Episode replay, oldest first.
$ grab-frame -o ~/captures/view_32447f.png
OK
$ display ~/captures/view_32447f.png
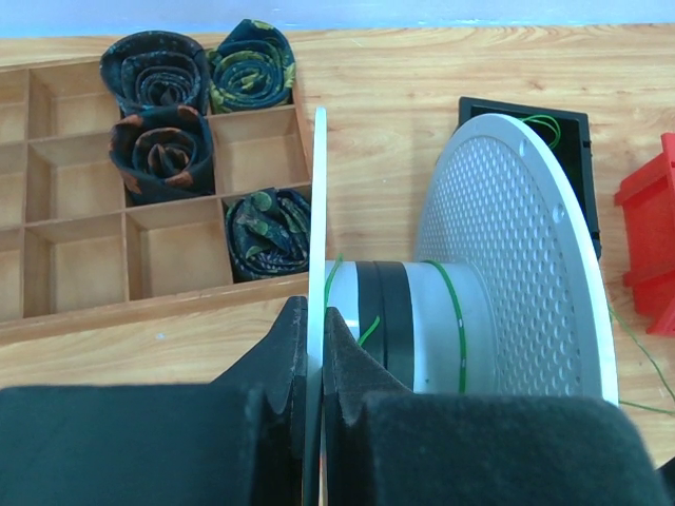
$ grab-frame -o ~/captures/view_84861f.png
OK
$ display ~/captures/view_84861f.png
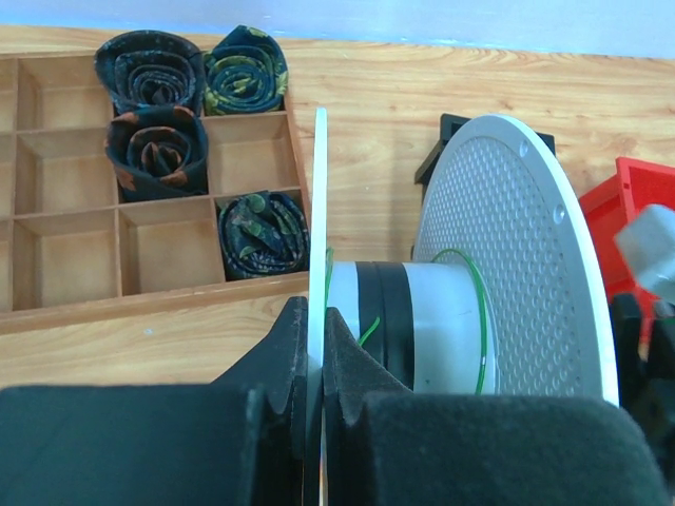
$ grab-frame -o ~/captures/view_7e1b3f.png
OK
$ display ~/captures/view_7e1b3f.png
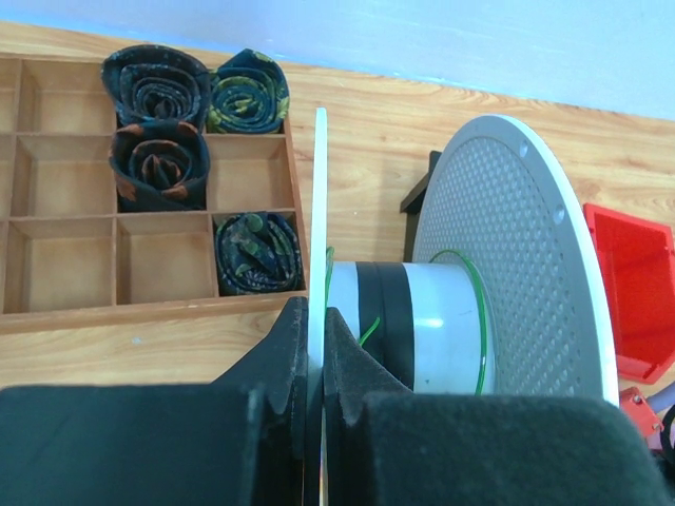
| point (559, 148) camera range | 655 mm. |
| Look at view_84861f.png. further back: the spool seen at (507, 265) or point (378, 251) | Point (378, 251). |
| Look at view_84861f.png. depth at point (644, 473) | 32 mm. |
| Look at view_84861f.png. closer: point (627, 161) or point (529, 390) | Point (529, 390). |
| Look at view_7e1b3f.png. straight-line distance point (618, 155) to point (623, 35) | 178 mm. |
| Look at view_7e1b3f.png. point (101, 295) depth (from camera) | 411 mm. |
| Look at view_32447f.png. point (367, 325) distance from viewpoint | 155 mm. |
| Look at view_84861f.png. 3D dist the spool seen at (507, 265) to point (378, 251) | 335 mm. |
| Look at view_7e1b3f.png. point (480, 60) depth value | 600 mm. |
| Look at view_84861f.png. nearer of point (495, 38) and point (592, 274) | Point (592, 274). |
